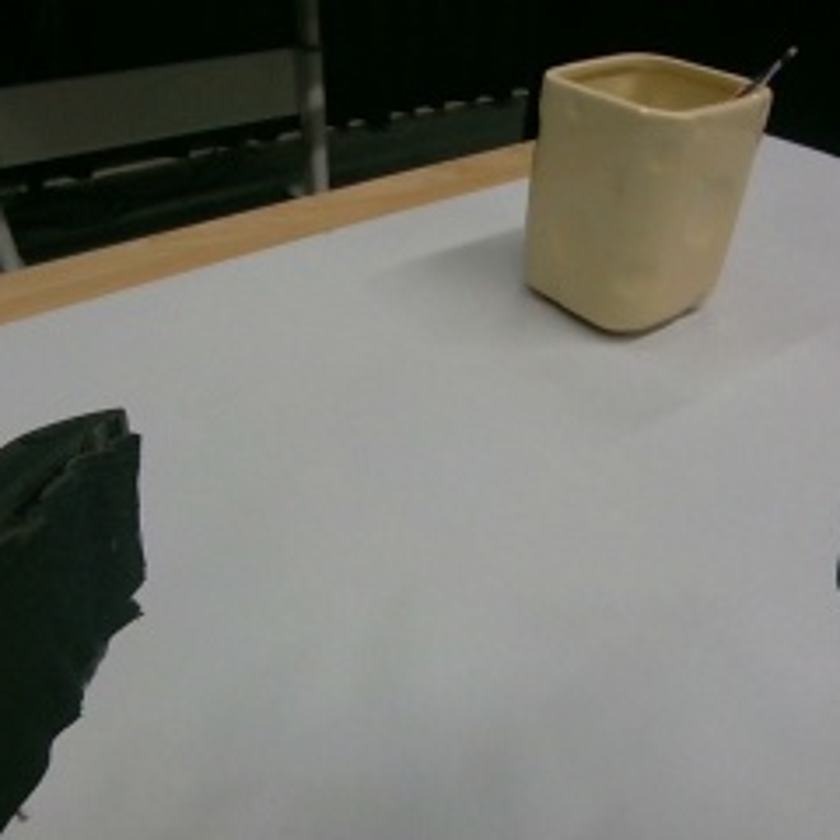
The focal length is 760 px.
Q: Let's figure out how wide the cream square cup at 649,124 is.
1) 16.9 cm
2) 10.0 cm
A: 2
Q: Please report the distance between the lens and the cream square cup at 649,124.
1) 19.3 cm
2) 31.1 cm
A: 2
